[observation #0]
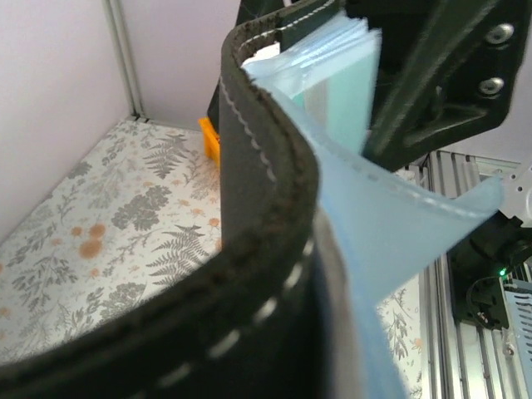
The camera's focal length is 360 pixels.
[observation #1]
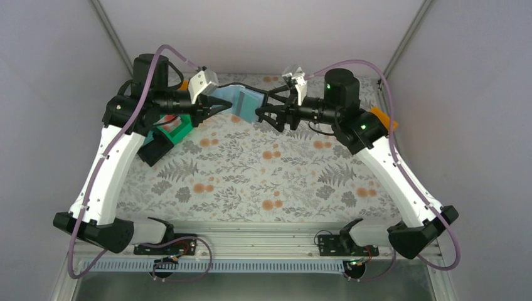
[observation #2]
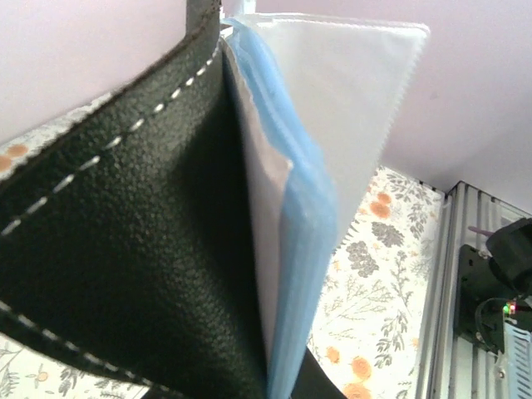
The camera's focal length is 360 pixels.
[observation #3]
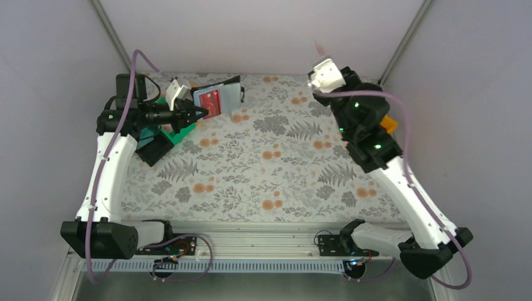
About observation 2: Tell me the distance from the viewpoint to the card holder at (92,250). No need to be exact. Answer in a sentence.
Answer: The depth is 49 mm.
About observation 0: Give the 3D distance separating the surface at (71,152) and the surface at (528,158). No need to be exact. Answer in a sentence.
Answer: That's roughly 790 mm.
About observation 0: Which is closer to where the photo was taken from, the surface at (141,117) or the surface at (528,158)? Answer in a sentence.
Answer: The surface at (528,158) is in front.
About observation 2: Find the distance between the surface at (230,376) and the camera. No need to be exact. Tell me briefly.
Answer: Looks like 67 mm.
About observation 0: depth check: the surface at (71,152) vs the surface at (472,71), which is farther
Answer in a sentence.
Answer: The surface at (71,152) is deeper.
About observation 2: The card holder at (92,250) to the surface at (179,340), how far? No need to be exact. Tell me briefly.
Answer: Estimated: 22 mm.
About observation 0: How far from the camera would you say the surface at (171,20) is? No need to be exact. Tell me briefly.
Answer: 752 mm or so.
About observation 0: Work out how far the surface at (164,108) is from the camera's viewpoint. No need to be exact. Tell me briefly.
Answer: Roughly 919 mm.
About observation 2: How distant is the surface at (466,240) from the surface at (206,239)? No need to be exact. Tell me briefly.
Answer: approx 755 mm
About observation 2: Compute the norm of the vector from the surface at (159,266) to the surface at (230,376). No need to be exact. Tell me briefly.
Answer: 27 mm or so.
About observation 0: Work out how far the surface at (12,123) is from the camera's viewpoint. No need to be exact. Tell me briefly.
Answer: Close to 577 mm.
